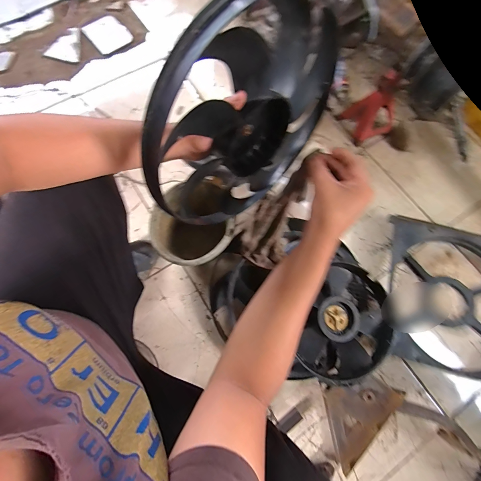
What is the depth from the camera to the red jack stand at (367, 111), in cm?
92.7
